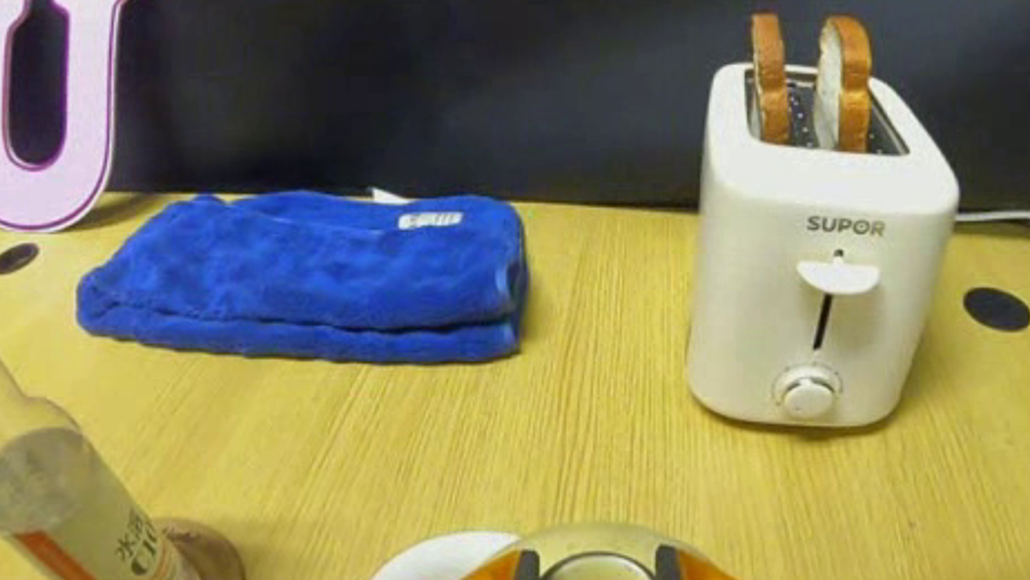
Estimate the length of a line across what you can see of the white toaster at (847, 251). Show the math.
Real size ≈ 12.1 cm
Edges: (697, 237), (941, 260)
Size in the image = √((941 - 697)² + (260 - 237)²) = 245 px
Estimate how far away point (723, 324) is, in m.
0.361
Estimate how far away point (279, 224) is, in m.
0.559
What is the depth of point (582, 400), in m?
0.419
